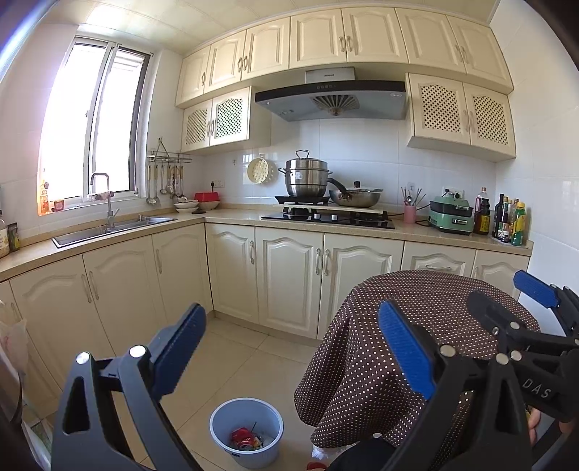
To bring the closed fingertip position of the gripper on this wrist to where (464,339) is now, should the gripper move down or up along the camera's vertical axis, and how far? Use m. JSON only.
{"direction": "down", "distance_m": 0.154}

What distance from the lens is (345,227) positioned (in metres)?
1.02

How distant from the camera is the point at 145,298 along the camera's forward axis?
96.2 centimetres

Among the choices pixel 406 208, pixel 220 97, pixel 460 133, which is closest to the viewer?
pixel 460 133

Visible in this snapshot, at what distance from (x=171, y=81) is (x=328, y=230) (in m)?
1.89

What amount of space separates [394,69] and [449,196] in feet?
2.81

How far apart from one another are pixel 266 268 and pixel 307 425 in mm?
845

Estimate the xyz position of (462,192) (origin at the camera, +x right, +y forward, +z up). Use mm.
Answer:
(1158, 1162, 331)

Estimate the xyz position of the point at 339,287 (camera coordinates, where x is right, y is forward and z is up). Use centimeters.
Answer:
(24.6, 109.7, -23.4)

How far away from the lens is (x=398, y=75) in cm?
100.6

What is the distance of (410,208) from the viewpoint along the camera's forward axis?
121.9 centimetres

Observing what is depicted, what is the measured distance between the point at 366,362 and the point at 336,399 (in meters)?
0.12

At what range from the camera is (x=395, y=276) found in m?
0.64

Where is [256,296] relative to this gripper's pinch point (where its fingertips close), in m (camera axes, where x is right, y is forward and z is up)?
(-0.204, 1.181, -0.295)

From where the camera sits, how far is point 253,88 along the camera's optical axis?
1352 millimetres

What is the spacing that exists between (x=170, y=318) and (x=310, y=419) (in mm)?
955

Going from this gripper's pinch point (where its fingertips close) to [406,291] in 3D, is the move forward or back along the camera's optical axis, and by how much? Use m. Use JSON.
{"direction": "forward", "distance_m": 0.398}

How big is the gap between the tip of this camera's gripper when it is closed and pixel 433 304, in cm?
48.1

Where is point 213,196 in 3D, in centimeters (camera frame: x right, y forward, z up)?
(-66.3, 182.1, 38.2)

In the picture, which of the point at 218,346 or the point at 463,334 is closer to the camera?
the point at 463,334

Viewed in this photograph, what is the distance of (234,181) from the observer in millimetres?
1843

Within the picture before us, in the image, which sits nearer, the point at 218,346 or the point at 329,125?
the point at 218,346

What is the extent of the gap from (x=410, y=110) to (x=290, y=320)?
1.42m

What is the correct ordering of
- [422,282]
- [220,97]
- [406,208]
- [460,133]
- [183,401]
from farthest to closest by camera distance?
[220,97]
[406,208]
[460,133]
[183,401]
[422,282]

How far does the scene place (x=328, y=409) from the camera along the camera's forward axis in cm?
38.8

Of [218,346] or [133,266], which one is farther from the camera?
[218,346]

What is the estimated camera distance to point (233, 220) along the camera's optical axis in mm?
1256
